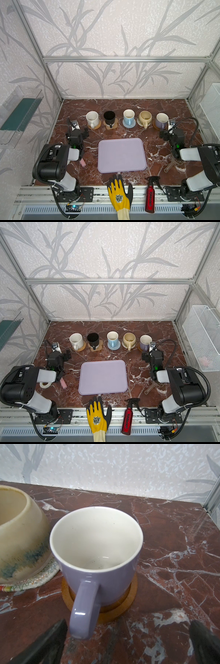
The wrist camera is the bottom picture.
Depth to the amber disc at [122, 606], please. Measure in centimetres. Approximately 16.3 cm.
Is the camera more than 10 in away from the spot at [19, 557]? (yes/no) No.
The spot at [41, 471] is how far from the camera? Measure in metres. The depth is 0.404 m.
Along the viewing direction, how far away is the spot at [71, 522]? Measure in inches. Its depth is about 5.6 in.
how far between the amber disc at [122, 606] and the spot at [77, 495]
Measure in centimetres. Looks like 31.0 cm.
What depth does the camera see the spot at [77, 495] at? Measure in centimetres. 36.1 cm.
